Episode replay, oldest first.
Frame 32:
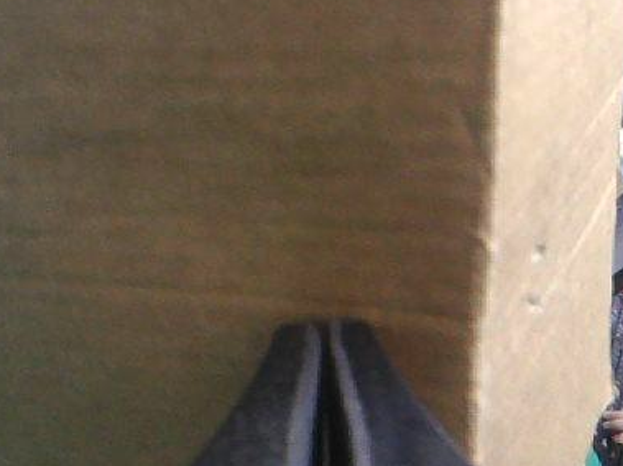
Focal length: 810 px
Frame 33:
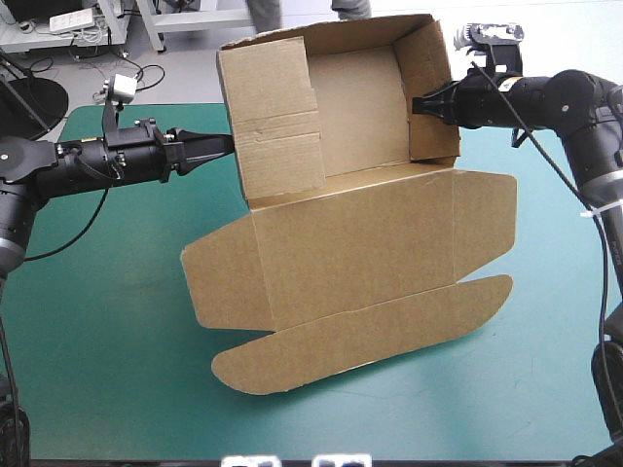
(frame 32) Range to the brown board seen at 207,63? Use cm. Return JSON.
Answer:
{"estimate_cm": 10.9}
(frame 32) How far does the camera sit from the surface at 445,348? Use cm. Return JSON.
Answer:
{"estimate_cm": 11.5}
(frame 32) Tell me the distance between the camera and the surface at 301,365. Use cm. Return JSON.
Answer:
{"estimate_cm": 10.2}
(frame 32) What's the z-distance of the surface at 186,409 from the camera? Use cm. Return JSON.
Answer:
{"estimate_cm": 13.2}
